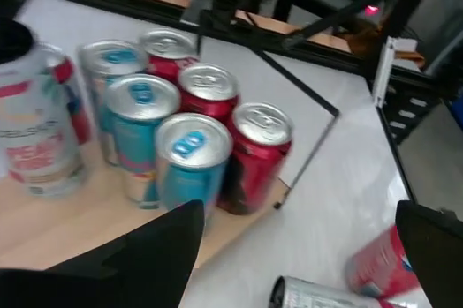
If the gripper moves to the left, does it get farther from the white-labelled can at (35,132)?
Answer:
No.
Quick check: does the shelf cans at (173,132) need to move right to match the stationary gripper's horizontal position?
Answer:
Yes.
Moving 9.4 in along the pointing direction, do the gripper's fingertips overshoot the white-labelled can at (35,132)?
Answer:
Yes.
